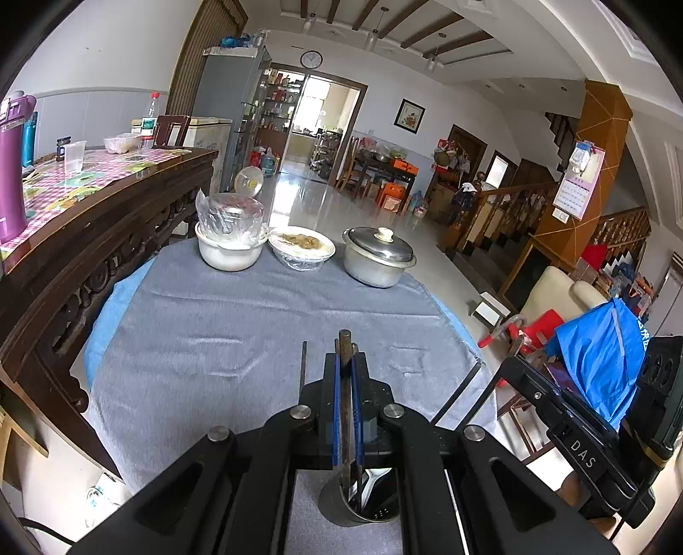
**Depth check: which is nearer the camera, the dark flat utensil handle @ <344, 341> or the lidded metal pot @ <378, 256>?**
dark flat utensil handle

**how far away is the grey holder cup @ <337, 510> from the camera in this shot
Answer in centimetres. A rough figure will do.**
20

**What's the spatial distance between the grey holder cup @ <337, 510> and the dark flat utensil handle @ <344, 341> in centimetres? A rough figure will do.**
21

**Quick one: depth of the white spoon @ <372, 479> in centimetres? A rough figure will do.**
22

